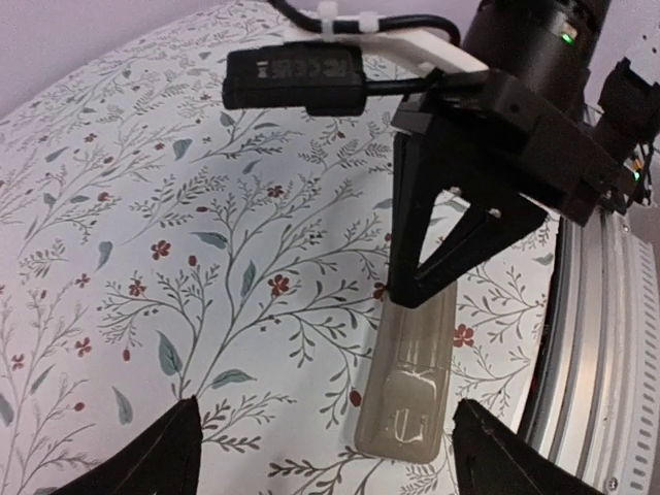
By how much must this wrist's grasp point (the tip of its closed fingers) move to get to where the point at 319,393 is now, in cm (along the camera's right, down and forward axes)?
(-0.5, 3.8, 10.3)

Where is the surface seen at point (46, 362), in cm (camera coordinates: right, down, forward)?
(-19.5, 8.4, 18.2)

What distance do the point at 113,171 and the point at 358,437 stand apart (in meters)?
0.31

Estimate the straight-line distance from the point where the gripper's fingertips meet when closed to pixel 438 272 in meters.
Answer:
0.09

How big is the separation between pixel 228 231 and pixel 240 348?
93 millimetres

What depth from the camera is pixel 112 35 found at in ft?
1.55

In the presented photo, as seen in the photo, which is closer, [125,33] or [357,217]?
[357,217]

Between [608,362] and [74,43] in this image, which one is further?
[74,43]

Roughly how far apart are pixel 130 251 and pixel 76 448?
0.491 feet

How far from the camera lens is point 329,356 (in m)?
0.21

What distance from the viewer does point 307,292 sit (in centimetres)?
23.6

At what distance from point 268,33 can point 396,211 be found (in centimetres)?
49.8

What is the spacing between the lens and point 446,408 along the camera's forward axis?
7.09 inches

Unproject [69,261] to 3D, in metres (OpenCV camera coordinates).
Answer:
(-0.207, 0.015, 0.231)

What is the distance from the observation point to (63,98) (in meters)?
0.38

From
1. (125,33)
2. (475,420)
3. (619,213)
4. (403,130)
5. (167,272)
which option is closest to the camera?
(475,420)

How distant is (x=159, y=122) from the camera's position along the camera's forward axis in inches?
13.39

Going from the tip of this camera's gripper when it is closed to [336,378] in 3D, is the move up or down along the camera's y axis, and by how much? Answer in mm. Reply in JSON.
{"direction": "down", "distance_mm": 31}

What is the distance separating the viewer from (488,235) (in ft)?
0.48

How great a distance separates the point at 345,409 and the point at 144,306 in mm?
149

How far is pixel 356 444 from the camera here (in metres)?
0.17

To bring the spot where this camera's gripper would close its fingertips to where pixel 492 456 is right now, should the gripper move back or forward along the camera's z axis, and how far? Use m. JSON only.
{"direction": "back", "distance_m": 0.027}

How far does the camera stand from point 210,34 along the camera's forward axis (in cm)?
49.9

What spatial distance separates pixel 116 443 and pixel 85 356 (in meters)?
0.06

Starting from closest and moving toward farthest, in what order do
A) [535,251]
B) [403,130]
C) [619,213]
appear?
[403,130] < [535,251] < [619,213]

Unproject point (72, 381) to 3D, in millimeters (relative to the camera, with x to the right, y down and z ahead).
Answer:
(-168, 92, 179)

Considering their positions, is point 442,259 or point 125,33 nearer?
point 442,259
